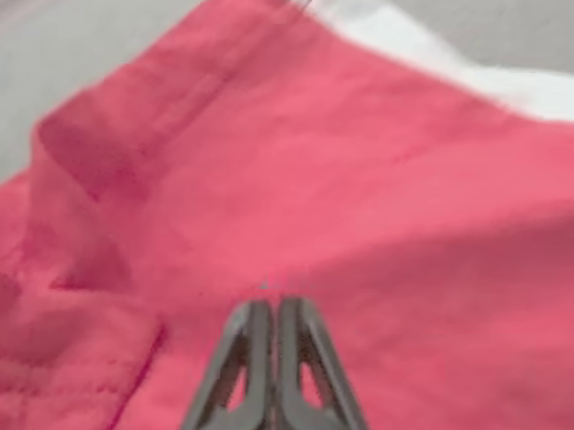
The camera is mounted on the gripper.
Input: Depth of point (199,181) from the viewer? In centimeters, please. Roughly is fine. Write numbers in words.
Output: fifteen centimetres
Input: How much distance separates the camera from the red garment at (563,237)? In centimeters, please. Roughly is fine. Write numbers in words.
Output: eleven centimetres
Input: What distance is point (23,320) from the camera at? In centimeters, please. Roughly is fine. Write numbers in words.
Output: eleven centimetres
